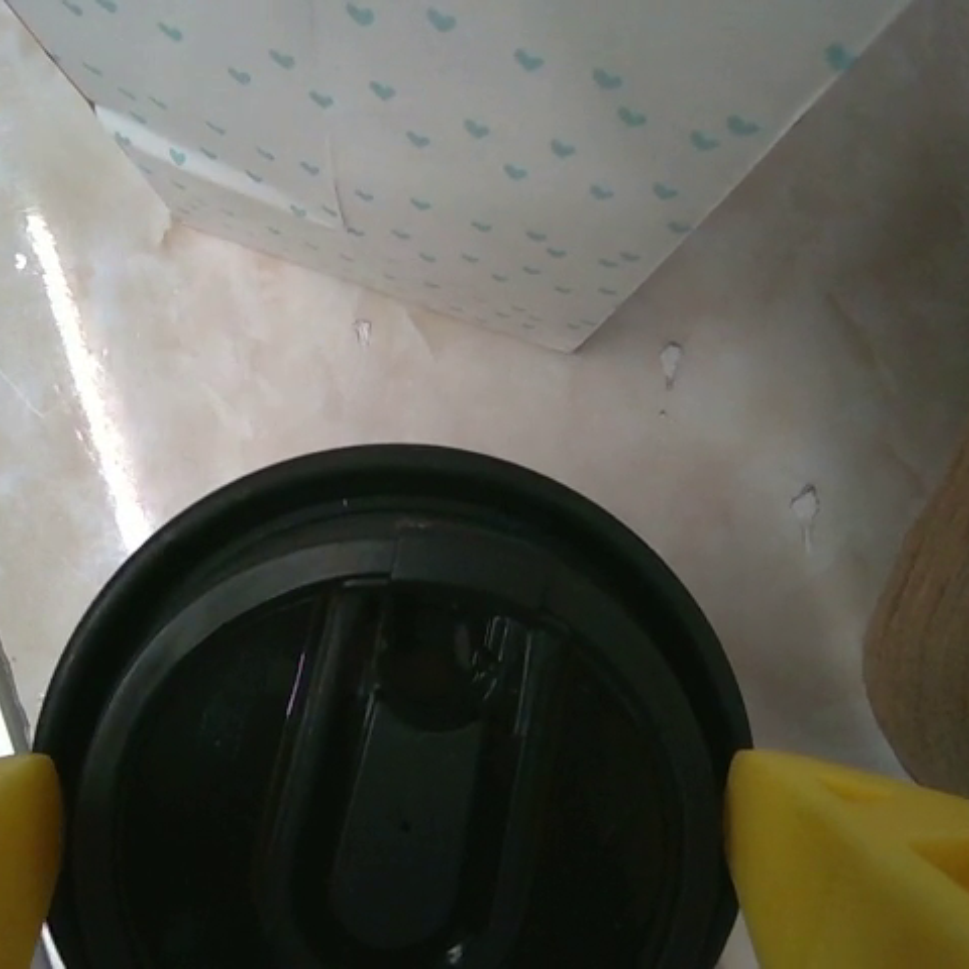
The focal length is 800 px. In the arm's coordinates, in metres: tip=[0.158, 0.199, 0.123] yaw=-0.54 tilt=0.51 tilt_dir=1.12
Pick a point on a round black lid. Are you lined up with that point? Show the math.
Round black lid: pixel (396, 711)
Spot straight below the gripper: (395, 793)
Gap right in the picture ~ 0.001 m
Gap up in the picture ~ 0.011 m
Picture right, in the arm's axes = (cos(yaw), sin(yaw)) = (cos(-0.54), sin(-0.54)) = (0.858, -0.514)
Picture up, in the arm's axes = (-sin(yaw), cos(yaw)) = (0.514, 0.858)
Move = gap right * picture right + gap up * picture up = 0.001 * (0.858, -0.514) + 0.011 * (0.514, 0.858) = (0.007, 0.009) m
Target = tip + move = (0.158, 0.199) + (0.007, 0.009) = (0.165, 0.208) m
Length of the move = sqrt(0.007**2 + 0.009**2) = 0.011 m
Lined up (within 0.02 m)? 0.011 < 0.02, so yes
